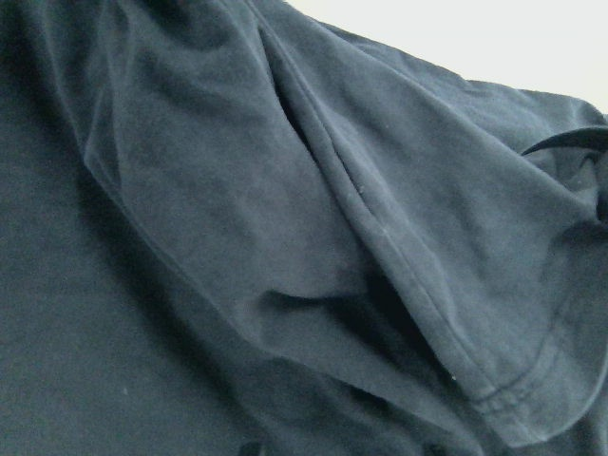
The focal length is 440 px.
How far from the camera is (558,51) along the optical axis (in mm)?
286

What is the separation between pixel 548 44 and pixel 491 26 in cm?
4.2

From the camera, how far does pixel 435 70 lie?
10.34 inches

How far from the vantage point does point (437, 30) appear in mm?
268

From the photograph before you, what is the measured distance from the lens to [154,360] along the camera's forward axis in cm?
18.3

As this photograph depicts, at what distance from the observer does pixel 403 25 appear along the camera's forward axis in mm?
263

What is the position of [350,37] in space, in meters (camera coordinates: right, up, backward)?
(0.026, 0.108, -0.251)

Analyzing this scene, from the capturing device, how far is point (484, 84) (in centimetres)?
27.1

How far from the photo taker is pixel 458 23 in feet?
0.895

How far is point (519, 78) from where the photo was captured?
0.908 ft

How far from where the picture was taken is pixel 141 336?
0.184 metres

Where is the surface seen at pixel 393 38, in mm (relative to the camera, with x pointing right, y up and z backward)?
(52, 111, -259)

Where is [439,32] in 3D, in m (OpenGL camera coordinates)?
(0.082, 0.118, -0.268)
